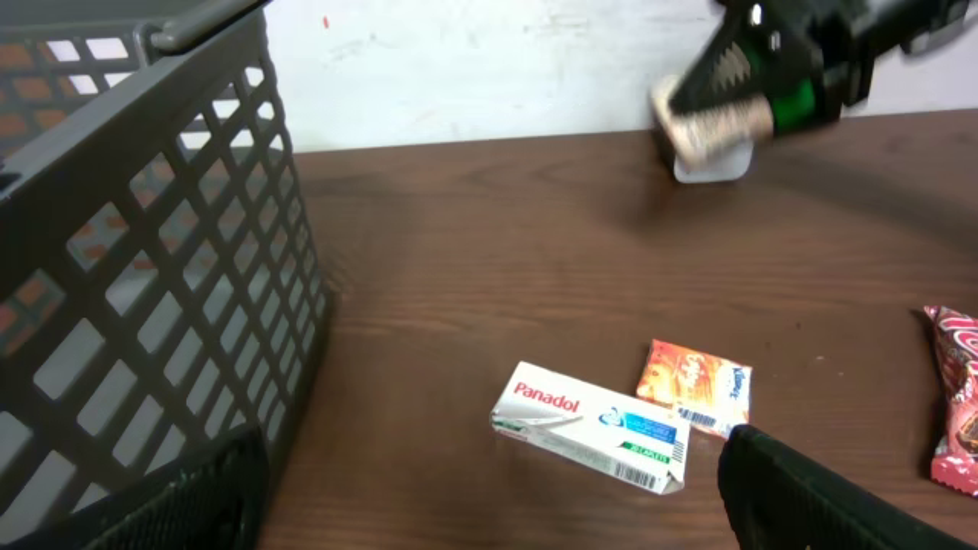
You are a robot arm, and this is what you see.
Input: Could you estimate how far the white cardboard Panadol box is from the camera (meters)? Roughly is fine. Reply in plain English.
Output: It's roughly 0.33 m from the lens.
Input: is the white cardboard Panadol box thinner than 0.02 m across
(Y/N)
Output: N
